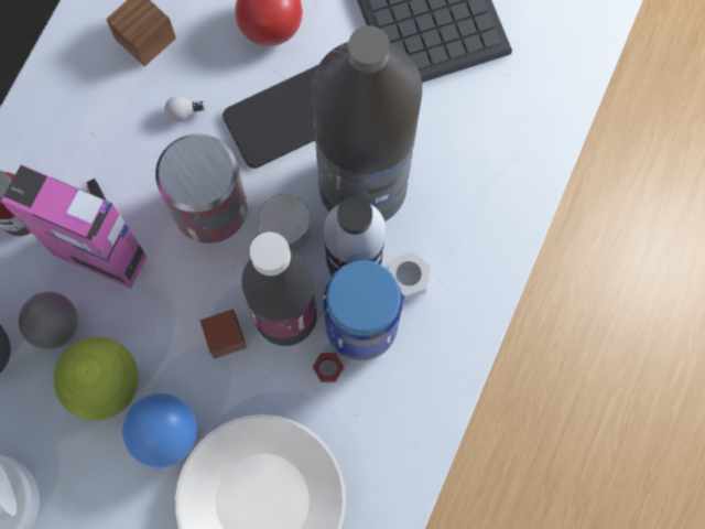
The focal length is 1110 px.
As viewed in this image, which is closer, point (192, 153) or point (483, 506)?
point (192, 153)

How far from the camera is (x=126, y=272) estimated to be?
3.402 ft

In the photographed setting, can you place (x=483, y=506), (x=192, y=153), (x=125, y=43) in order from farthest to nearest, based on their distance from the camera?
1. (x=483, y=506)
2. (x=125, y=43)
3. (x=192, y=153)

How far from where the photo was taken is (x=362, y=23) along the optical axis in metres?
1.15

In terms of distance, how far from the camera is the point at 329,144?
2.974ft

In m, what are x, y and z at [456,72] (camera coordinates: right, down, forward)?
(0.106, -0.196, 1.134)

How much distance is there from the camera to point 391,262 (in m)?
1.06

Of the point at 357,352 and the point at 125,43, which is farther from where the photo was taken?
the point at 125,43

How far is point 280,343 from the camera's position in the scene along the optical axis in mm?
1048

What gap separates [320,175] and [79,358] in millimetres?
273

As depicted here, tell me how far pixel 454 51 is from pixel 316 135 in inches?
10.02

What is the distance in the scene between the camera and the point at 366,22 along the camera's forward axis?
1140mm

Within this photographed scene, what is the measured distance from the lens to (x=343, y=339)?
3.205 feet

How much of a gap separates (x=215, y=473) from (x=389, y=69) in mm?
419

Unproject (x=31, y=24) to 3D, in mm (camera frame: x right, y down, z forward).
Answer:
(-503, -376, 1741)

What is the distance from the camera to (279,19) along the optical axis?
42.84 inches

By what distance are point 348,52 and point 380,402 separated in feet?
1.23

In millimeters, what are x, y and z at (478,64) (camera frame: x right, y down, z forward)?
(129, -204, 1133)

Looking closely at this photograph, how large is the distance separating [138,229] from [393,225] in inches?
9.88

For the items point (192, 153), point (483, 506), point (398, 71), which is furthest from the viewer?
point (483, 506)

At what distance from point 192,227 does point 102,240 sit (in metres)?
0.12

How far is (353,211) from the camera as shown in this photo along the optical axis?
93.2cm
